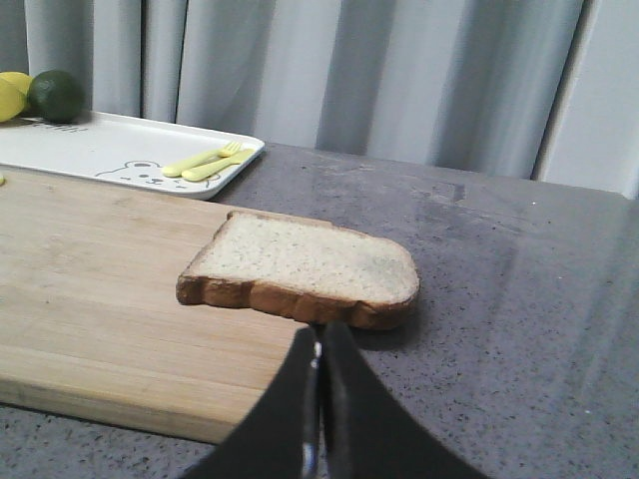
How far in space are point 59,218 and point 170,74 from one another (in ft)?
1.455

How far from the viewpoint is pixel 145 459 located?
19.9 cm

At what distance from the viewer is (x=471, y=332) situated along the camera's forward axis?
31.9 centimetres

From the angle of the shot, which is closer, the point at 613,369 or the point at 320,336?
the point at 320,336

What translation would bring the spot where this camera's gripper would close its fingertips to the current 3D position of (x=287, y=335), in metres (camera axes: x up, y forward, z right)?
(-0.026, 0.147, -0.019)

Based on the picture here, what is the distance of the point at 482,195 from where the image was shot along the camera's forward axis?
626mm

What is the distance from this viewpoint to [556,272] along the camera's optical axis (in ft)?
1.392

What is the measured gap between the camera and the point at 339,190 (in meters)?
0.573

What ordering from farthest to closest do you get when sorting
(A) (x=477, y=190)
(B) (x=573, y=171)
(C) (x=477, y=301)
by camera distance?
(B) (x=573, y=171)
(A) (x=477, y=190)
(C) (x=477, y=301)

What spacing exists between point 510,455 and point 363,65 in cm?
60.8

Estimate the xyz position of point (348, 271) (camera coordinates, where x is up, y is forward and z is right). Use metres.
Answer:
(-0.028, 0.308, 0.020)

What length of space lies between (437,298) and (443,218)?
18.6cm

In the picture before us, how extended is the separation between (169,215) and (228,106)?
17.17 inches

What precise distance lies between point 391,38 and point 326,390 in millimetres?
697

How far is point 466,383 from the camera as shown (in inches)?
10.63

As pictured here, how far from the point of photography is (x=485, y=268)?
1.362 feet

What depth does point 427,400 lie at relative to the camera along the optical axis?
0.253 meters

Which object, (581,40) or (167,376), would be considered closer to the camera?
(167,376)

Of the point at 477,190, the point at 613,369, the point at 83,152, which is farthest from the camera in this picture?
the point at 477,190

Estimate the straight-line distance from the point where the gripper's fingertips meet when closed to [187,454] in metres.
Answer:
0.121

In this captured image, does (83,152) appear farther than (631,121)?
No

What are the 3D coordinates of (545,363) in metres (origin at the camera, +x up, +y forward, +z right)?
(-0.081, 0.296, 0.137)

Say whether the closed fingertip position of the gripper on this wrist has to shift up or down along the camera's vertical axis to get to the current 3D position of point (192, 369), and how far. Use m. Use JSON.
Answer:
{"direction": "down", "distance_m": 0.034}

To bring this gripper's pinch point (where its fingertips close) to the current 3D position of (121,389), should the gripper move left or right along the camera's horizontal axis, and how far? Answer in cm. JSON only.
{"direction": "left", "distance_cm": 8.6}

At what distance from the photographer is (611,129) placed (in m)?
0.691

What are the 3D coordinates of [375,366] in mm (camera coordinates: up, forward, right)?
(-77, 275, 33)

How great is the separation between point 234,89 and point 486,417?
65.3 cm
